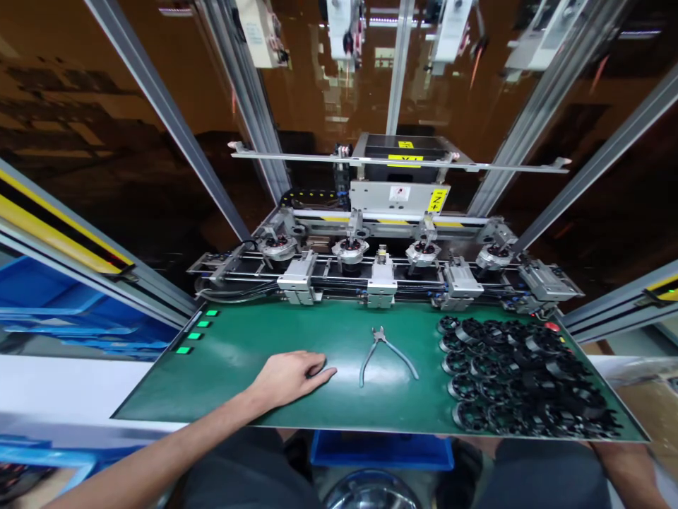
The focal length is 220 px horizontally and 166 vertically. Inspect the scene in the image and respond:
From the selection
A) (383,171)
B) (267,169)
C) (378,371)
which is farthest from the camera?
(267,169)

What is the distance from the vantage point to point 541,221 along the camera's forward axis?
677 mm

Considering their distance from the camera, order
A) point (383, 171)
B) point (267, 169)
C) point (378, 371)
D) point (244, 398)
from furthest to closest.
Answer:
point (267, 169) > point (383, 171) > point (378, 371) > point (244, 398)

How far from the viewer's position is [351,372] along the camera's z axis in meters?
0.45

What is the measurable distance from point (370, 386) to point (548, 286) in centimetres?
46.1

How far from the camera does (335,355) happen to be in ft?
1.57

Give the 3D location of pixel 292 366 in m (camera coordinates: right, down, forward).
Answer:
(-0.081, 0.274, 0.420)

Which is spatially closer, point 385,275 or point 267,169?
point 385,275

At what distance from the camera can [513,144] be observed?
803mm

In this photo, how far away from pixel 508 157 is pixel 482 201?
0.28 metres

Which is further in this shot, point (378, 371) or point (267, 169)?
point (267, 169)

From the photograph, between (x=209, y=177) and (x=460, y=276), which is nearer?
(x=460, y=276)

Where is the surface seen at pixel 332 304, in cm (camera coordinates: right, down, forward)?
(-1.3, 17.8, 59.9)

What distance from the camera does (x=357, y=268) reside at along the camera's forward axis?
65.0 centimetres

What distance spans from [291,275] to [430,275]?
15.32 inches

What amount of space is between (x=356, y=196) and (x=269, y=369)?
1.764 ft

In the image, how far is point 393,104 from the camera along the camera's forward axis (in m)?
0.78

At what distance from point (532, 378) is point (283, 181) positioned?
1.26m

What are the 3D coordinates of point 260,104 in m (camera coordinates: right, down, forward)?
(-0.278, -0.729, 0.874)

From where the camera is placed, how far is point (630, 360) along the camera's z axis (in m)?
0.46

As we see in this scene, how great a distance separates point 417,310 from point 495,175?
93.7cm

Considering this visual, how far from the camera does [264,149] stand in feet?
3.26

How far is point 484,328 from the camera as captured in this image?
0.43 meters
